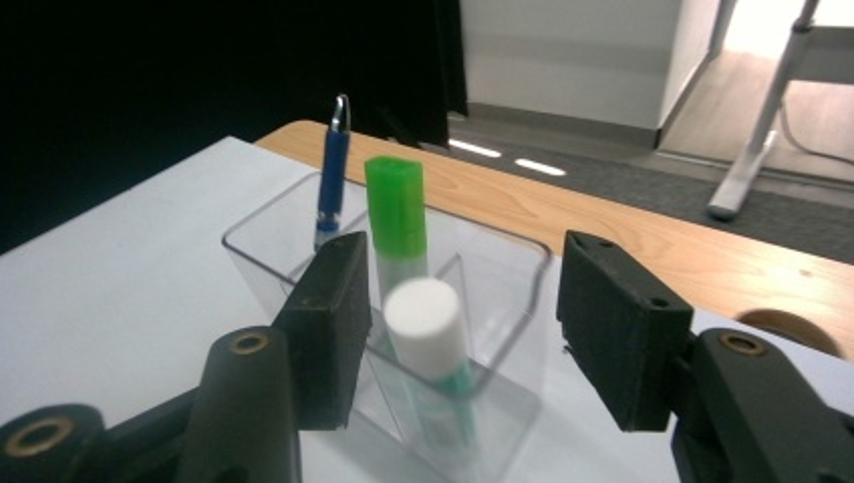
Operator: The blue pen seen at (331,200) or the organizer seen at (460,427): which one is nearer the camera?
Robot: Should be the organizer.
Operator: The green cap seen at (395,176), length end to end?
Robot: Roughly 4.2cm.
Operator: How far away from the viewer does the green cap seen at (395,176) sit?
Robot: About 17.2cm.
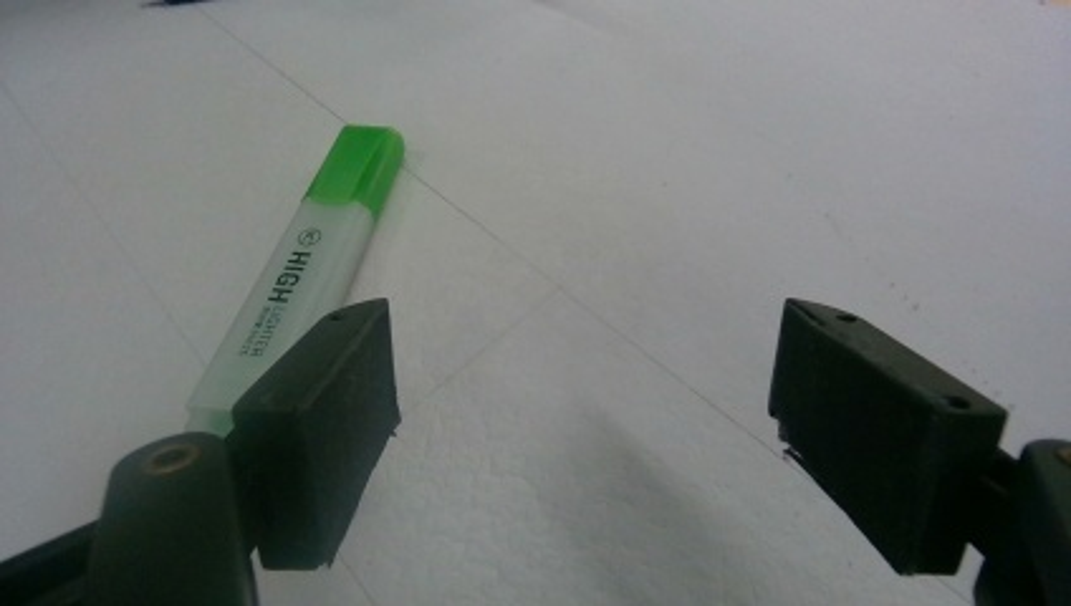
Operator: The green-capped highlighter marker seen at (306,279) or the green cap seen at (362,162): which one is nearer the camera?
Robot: Should be the green-capped highlighter marker.
